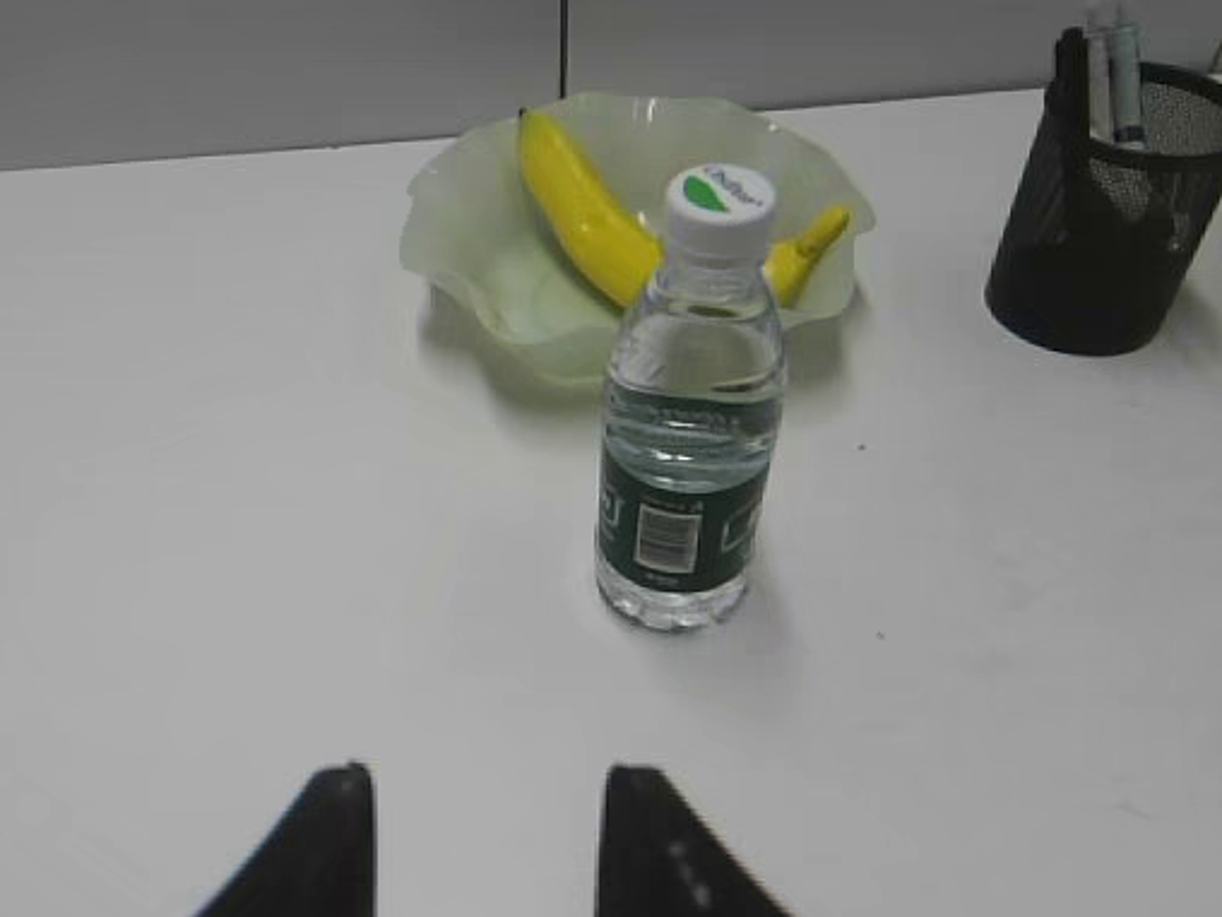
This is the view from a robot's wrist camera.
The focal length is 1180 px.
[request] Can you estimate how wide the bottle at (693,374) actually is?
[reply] 5.5 cm
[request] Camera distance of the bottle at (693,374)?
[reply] 36.1 cm
